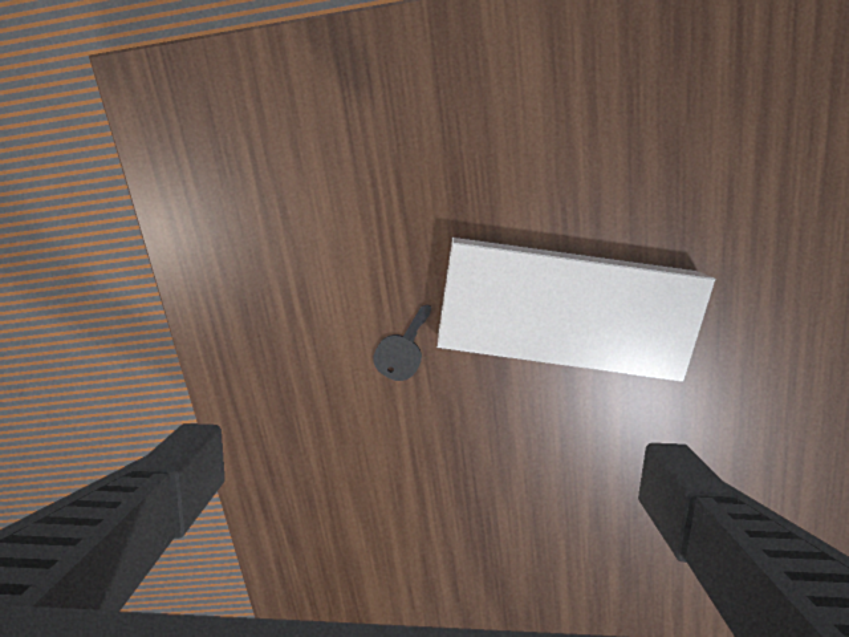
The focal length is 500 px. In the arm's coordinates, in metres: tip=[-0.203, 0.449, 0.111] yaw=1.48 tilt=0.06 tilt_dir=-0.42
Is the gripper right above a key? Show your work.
Key: at (401, 351)
Where the gripper would land: (443, 288)
Error right in the image ~ -0.024 m
Error up in the image ~ -0.038 m
Image right, in the arm's axes = (cos(yaw), sin(yaw)) = (cos(1.48), sin(1.48)) = (0.091, 0.996)
Image up, in the arm's axes = (-sin(yaw), cos(yaw)) = (-0.996, 0.091)
Move = error right * image right + error up * image up = -0.024 * (0.091, 0.996) + (-0.038) * (-0.996, 0.091) = (0.036, -0.027) m
Target = tip + move = (-0.203, 0.449) + (0.036, -0.027) = (-0.167, 0.422) m
Distance to move = sqrt(0.036**2 + (-0.027)**2) = 0.045 m
Lined up (within 0.02 m)? 0.045 >= 0.02, so no
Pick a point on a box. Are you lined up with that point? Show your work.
Box: at (572, 309)
Where the gripper would land: (443, 288)
Error right in the image ~ 0.070 m
Error up in the image ~ -0.004 m
Image right, in the arm's axes = (cos(yaw), sin(yaw)) = (cos(1.48), sin(1.48)) = (0.091, 0.996)
Image up, in the arm's axes = (-sin(yaw), cos(yaw)) = (-0.996, 0.091)
Move = error right * image right + error up * image up = 0.070 * (0.091, 0.996) + (-0.004) * (-0.996, 0.091) = (0.010, 0.069) m
Target = tip + move = (-0.203, 0.449) + (0.010, 0.069) = (-0.193, 0.518) m
Distance to move = sqrt(0.010**2 + 0.069**2) = 0.070 m
Lined up (within 0.02 m)? 0.070 >= 0.02, so no
